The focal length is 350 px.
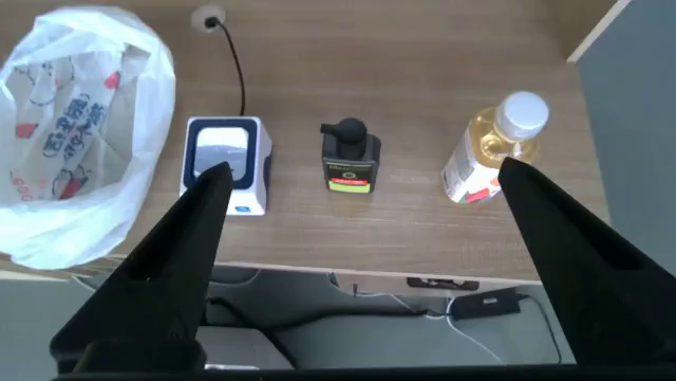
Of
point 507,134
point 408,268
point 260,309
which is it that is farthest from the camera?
point 260,309

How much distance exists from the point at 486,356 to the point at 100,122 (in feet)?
3.997

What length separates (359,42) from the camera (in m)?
0.563

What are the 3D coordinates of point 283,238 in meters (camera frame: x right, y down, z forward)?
(-0.068, 0.066, 0.453)

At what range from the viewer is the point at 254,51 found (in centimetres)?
55.8

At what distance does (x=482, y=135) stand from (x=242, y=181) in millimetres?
266

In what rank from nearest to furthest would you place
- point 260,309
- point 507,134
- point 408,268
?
point 507,134 → point 408,268 → point 260,309

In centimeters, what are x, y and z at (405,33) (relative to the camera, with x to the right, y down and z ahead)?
(11.4, -25.3, 56.8)

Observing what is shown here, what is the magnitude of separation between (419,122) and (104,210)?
0.428m

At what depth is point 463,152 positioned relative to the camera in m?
0.373

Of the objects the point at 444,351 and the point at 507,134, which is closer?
the point at 507,134

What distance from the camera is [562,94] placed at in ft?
1.715

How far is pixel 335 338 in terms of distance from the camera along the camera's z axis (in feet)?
3.654

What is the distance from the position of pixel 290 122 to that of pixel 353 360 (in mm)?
872

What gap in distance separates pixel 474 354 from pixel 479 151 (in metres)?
1.021

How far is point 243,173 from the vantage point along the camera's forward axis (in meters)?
0.415

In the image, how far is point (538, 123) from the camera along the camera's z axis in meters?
0.295

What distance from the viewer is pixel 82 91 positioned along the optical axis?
1.698 feet

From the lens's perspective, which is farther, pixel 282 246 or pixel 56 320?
pixel 56 320

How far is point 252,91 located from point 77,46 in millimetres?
241

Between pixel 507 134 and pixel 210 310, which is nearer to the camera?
pixel 507 134

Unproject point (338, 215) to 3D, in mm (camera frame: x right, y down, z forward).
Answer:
(4, 37, 464)

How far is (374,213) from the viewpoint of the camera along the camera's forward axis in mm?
465
